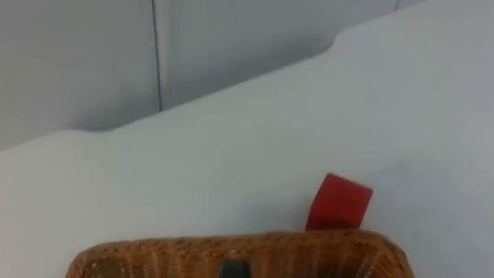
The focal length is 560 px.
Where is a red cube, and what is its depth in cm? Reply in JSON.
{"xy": [340, 202], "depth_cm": 54.6}
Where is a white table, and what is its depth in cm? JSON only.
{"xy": [189, 179], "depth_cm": 62.6}
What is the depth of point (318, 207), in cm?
54.2
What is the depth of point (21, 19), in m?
0.551
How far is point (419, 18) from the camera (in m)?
0.855
